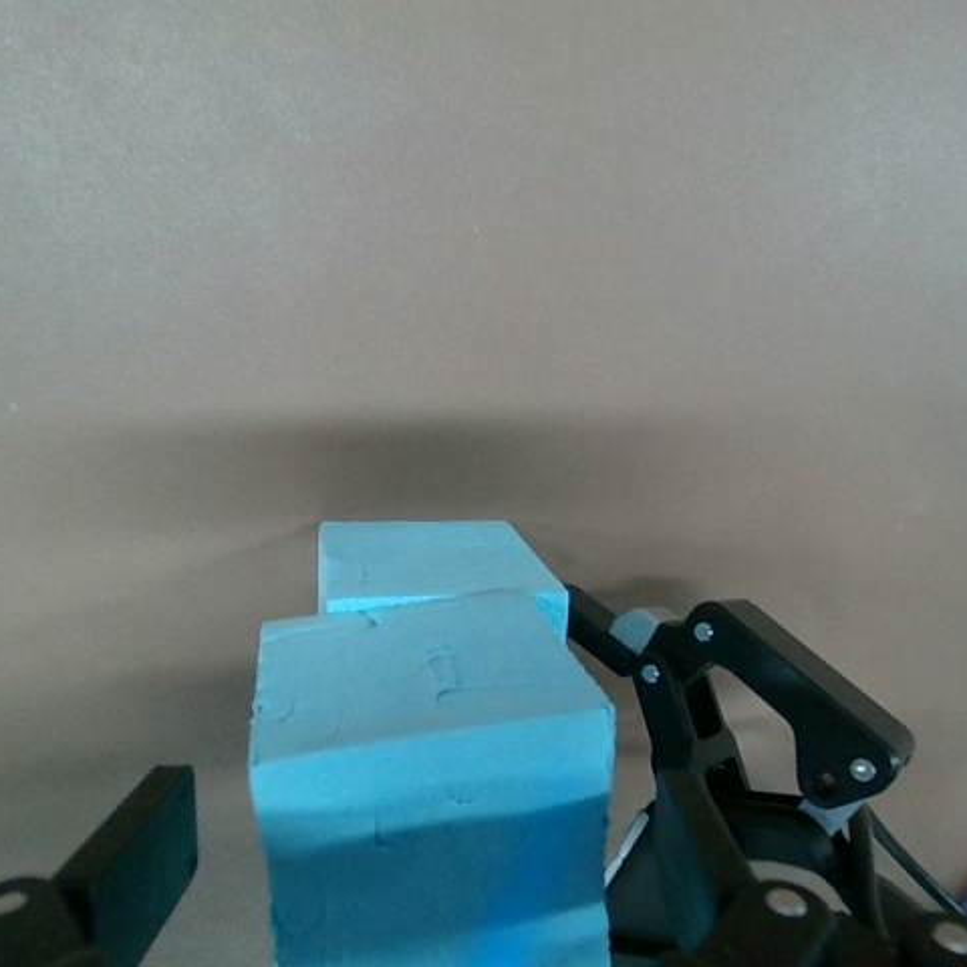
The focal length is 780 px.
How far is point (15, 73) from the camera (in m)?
0.189
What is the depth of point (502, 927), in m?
0.140
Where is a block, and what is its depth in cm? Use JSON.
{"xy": [434, 756], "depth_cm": 12.9}
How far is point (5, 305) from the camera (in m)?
0.201
